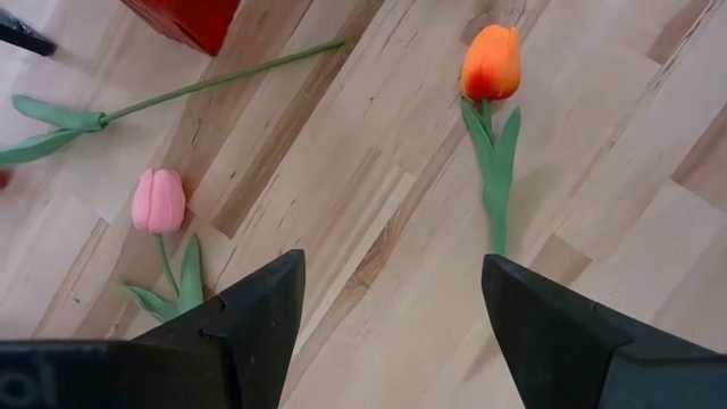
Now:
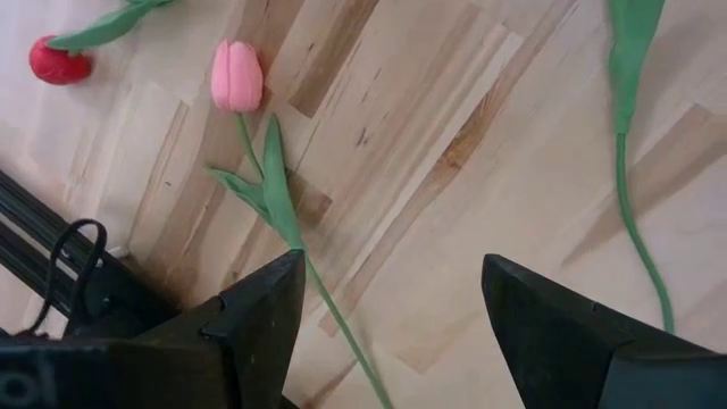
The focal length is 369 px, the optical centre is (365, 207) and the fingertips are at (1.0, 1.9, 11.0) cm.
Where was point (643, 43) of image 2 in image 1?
[505, 186]
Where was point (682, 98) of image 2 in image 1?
[542, 228]
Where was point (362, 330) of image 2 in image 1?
out of view
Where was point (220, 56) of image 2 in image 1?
[144, 182]
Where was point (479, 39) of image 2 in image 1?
[380, 177]
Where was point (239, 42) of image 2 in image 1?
[164, 170]
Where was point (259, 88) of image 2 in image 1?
[181, 210]
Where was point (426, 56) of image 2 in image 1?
[335, 189]
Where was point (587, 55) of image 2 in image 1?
[466, 194]
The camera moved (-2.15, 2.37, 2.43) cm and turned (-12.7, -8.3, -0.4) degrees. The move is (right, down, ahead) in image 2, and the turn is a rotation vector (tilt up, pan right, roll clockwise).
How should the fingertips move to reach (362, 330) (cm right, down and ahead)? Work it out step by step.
Same point in image 1: out of view, so can't triangulate
Depth by eye ~ 28.9 cm
Right of the camera = (x - centre x) * depth / focal length = (362 - 365) * 28.9 / 369 = -0.2 cm
Down from the camera = (y - centre y) * depth / focal length = (330 - 207) * 28.9 / 369 = 9.6 cm
From the fingertips = (right, down, depth) - fingertips = (-0.2, 9.6, 28.9) - (1.0, 1.9, 11.0) = (-1.2, 7.7, 17.9) cm
Between the fingers? no
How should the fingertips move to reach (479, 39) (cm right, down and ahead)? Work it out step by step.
Same point in image 1: (380, 177)
Lens distortion: small
With the camera's turn undone = (380, 177) rotated by (12.7, 8.3, 0.4) degrees = (437, 91)
Shift in y = 91 - 39 = 52 px
Pixels from centre = 91 - 207 = -116 px
Depth = (focal length * move down - pixels from centre * move ahead) / shift = (369 * 2.37 - (-116) * 2.43) / 52 = (874.53 - (-281.88)) / 52 = 1156.41 / 52 = 22.2 cm
Right of the camera = (x - centre x) * depth / focal length = (479 - 365) * 22.2 / 369 = 6.9 cm
Down from the camera = (y - centre y) * depth / focal length = (39 - 207) * 22.2 / 369 = -10.1 cm
From the fingertips = (right, down, depth) - fingertips = (6.9, -10.1, 22.2) - (1.0, 1.9, 11.0) = (5.9, -12.0, 11.2) cm
Between the fingers? no
